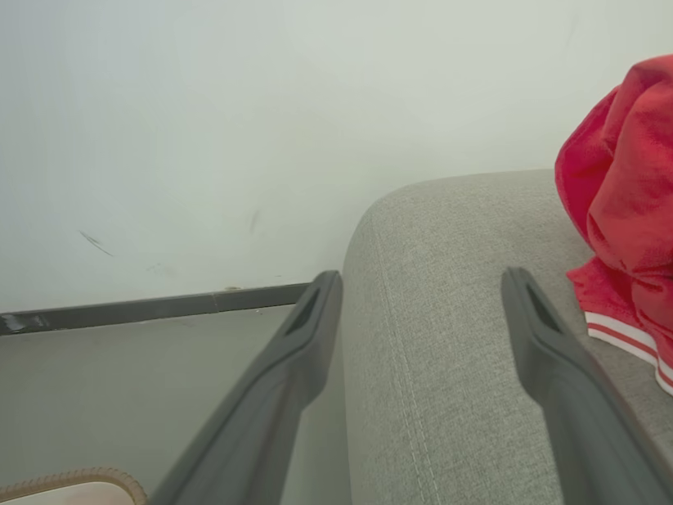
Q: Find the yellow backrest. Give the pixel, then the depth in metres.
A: I don't see any yellow backrest in this image.
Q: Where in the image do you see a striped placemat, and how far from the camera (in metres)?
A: I can't tell, because I don't see any striped placemat.
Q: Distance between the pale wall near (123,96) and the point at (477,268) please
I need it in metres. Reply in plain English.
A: roughly 0.584 m
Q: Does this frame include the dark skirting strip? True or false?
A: true
